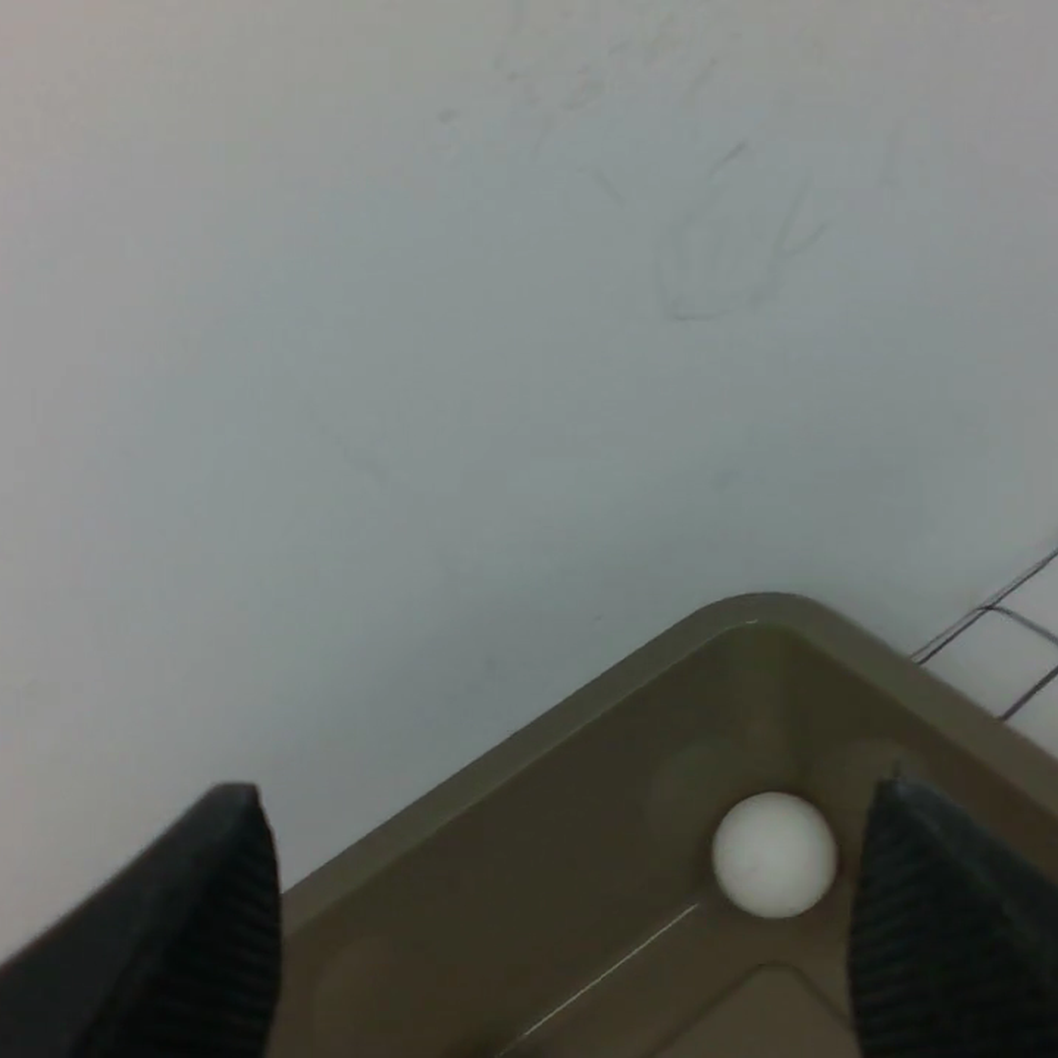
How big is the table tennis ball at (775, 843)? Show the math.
Physical span ≈ 4.1 cm
Opposite edges: (775, 792), (775, 917)
Apparent span = 917 − 792 = 125 px
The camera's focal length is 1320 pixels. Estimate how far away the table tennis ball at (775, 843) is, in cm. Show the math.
Depth = focal length × physical span / apparent span = 1320 × 4.1 / 125 = 43.3 cm
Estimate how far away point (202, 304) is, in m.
0.301
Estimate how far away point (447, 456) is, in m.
0.356
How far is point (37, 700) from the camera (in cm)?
32.2
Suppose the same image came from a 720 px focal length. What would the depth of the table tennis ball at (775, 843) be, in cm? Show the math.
Depth = focal length × physical span / apparent span = 720 × 4.1 / 125 = 23.6 cm
